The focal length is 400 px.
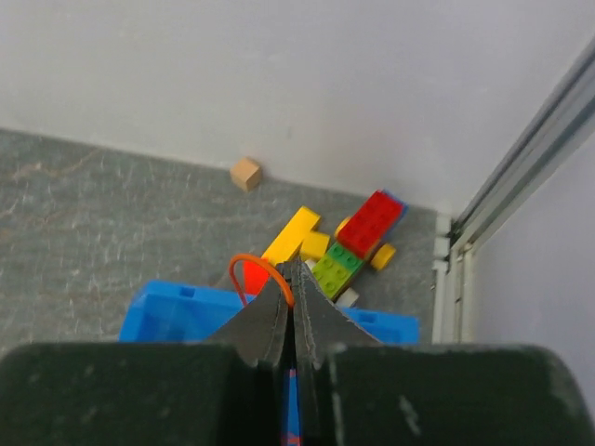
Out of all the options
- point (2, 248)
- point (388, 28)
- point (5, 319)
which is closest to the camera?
point (388, 28)

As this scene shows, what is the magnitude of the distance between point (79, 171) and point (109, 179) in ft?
0.136

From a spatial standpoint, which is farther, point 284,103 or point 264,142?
point 264,142

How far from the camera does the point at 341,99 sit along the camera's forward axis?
355 mm

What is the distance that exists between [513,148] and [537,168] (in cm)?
2.8

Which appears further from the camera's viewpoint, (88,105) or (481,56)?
(88,105)

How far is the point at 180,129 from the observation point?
44.6 centimetres

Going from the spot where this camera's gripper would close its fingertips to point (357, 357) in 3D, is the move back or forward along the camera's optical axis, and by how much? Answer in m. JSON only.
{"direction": "back", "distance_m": 0.116}

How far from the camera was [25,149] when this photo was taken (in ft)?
1.654

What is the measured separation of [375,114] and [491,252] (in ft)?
0.625

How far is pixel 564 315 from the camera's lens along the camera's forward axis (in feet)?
0.894

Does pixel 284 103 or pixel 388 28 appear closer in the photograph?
pixel 388 28

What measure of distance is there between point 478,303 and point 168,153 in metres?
0.396

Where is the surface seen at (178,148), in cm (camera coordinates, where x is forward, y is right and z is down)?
(48.0, -14.3, -9.0)

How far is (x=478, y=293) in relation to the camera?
1.419 ft

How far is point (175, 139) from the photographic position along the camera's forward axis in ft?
1.531

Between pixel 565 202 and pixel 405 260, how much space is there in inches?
6.73

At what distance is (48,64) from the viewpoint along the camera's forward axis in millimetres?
401

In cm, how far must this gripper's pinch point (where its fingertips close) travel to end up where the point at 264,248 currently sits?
29.3

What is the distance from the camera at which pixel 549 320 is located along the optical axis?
0.945 ft

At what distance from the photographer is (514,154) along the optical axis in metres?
0.355

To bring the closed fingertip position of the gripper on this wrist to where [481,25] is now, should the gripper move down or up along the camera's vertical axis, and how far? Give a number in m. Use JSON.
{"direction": "up", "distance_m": 0.150}

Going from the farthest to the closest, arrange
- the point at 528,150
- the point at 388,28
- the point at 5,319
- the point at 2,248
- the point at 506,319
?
the point at 2,248 > the point at 5,319 > the point at 506,319 > the point at 528,150 > the point at 388,28

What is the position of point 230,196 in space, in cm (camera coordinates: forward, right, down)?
(47.0, -7.9, -3.1)

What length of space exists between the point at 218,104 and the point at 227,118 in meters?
0.020

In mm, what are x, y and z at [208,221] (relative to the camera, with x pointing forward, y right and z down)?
(456, -101, -2)

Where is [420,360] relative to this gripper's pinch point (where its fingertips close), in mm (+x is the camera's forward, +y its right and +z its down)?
(-116, 12, -6)
